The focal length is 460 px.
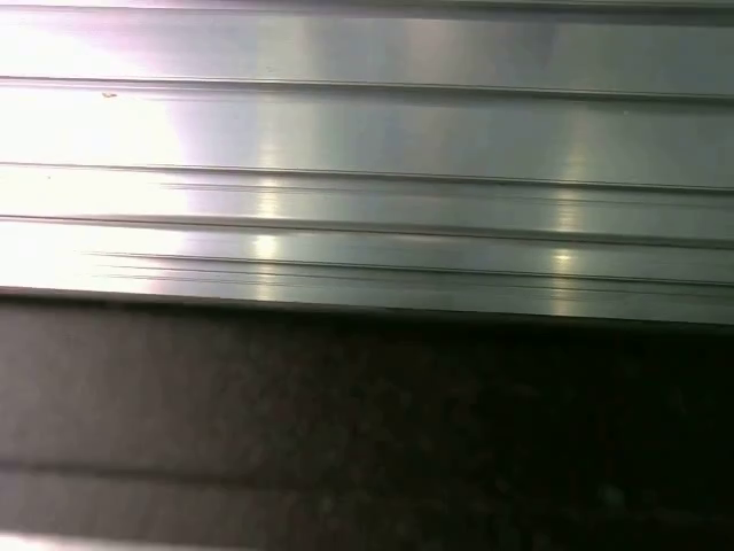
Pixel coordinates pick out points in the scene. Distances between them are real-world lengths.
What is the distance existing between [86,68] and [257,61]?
0.262 ft

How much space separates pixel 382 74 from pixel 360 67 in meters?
0.010

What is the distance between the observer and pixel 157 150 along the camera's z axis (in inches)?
8.11

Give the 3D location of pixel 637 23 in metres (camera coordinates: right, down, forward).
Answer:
(0.116, -0.111, 0.191)

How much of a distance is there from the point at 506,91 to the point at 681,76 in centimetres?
7.4

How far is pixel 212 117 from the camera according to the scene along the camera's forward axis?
202 millimetres

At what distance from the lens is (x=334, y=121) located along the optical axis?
0.199 metres

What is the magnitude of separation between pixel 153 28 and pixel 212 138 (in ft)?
0.187

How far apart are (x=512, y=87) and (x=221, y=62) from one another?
0.421 ft

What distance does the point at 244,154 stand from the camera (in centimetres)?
20.3

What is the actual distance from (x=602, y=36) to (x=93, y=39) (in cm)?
22.6

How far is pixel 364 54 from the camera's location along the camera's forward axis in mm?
198

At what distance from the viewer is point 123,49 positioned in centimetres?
20.4

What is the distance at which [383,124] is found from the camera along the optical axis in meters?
0.199

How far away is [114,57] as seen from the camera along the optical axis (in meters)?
0.204

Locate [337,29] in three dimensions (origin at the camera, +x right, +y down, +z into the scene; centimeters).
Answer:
(-1.2, -11.2, 19.9)

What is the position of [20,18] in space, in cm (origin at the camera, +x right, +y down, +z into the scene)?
(-15.7, -12.0, 20.5)

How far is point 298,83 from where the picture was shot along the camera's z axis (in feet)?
0.656
